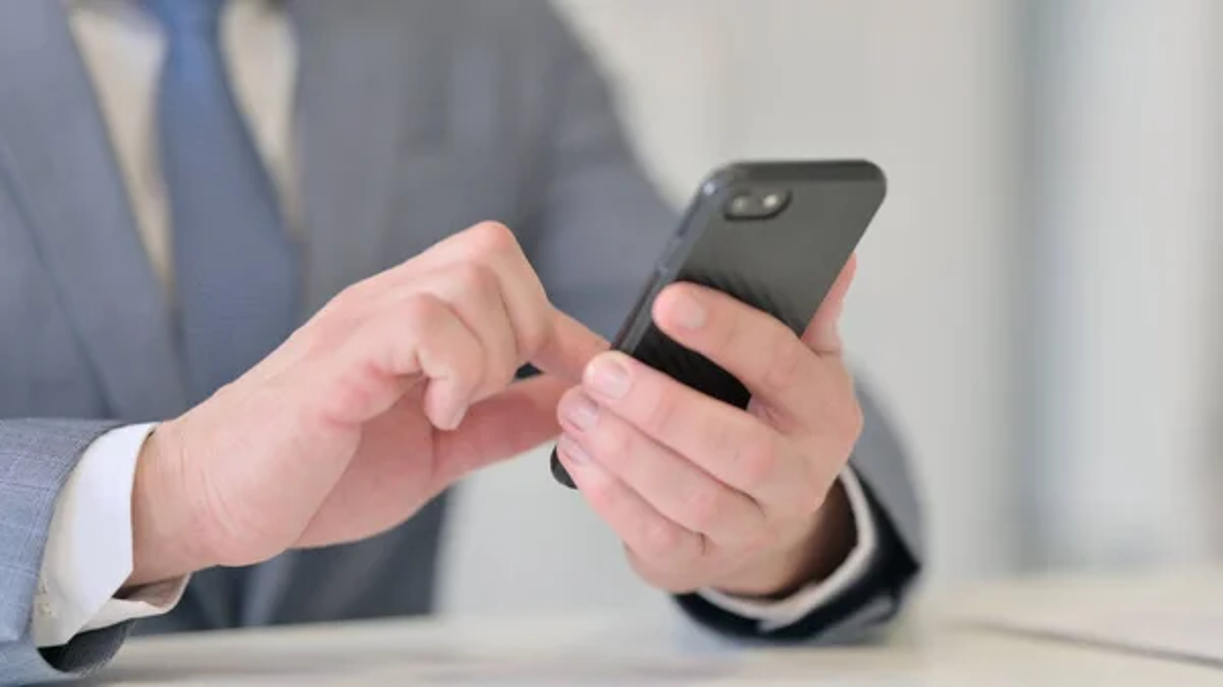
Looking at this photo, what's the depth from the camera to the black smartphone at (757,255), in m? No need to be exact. The depth is 0.55m.
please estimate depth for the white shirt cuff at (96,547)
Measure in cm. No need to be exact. 60cm or so.
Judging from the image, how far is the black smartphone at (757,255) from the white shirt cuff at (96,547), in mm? Roughly 230mm in a straight line.
